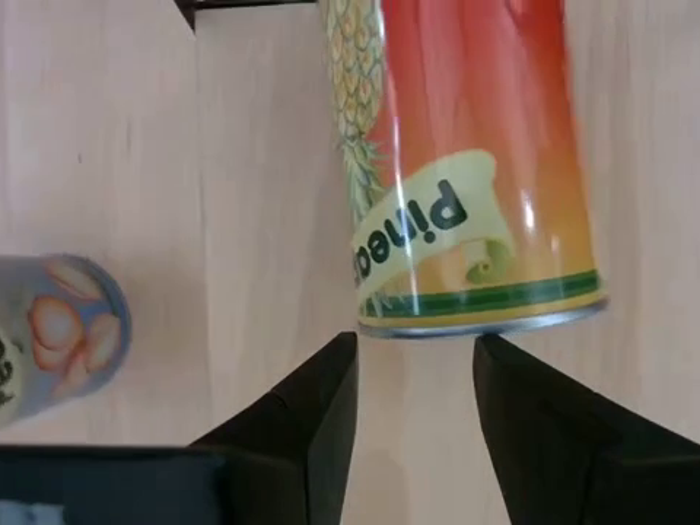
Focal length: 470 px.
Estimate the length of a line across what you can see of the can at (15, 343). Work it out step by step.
Physical span ~ 5.9 cm
Endpoints: (15, 257), (15, 419)
Span in pixels = 419 - 257 = 162 px
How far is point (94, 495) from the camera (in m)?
0.036
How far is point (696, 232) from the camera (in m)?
0.164
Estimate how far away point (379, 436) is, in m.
0.168
